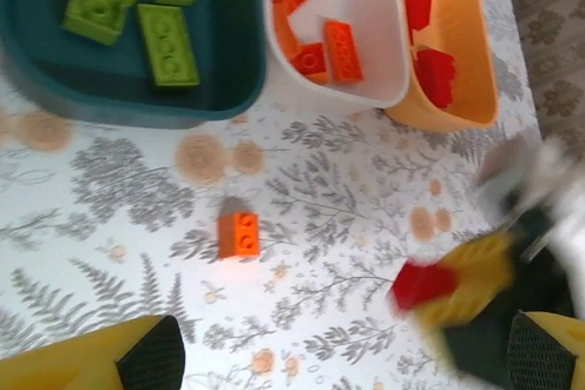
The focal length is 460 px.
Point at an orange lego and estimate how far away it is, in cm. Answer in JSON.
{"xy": [240, 226], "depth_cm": 33.1}
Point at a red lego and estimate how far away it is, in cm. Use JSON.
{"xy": [420, 284], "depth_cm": 28.2}
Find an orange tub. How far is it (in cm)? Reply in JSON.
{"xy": [457, 32], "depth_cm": 60.3}
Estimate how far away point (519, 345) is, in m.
0.09
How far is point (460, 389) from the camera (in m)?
0.48
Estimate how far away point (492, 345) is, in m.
0.23
